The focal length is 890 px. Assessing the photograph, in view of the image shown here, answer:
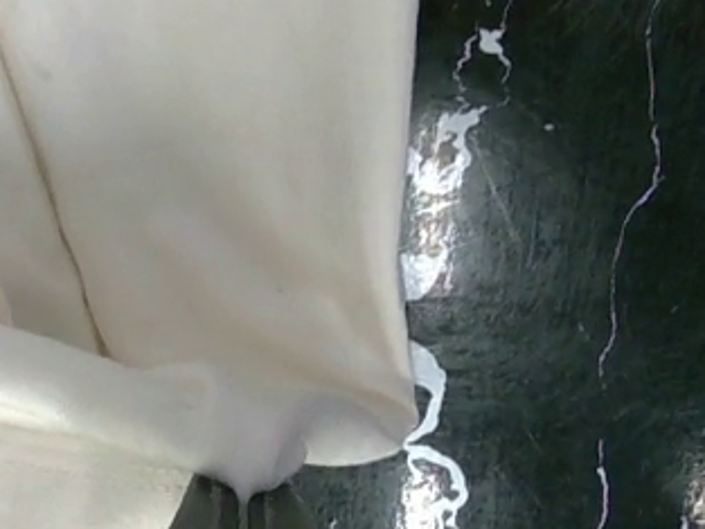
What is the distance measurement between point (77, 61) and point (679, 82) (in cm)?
13.4

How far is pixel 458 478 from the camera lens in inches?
10.32

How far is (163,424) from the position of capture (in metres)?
0.139

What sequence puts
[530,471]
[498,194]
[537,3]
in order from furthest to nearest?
[530,471]
[498,194]
[537,3]

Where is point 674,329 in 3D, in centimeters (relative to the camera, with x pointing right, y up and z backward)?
(8.2, -1.7, -23.4)

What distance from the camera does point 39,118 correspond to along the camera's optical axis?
0.211 meters

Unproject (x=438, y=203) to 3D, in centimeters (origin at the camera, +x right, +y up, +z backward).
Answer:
(2.0, 1.4, -22.2)

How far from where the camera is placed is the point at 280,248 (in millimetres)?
222

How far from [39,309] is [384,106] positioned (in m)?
0.104

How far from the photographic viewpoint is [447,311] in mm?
236

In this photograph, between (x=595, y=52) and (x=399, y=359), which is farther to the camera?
(x=399, y=359)

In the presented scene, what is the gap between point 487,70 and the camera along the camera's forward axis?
20.6 cm

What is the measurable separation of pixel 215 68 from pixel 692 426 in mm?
159

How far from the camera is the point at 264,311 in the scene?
0.229 metres

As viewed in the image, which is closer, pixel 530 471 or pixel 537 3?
pixel 537 3

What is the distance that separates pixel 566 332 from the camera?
23.7cm

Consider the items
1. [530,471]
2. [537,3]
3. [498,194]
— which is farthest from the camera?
[530,471]

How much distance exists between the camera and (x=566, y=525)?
0.269m

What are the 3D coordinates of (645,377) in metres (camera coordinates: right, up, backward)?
(0.077, -0.030, -0.242)

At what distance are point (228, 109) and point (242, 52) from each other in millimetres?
13

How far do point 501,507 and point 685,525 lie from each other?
0.177ft

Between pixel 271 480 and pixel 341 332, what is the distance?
0.333ft

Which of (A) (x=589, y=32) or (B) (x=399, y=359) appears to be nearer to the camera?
(A) (x=589, y=32)
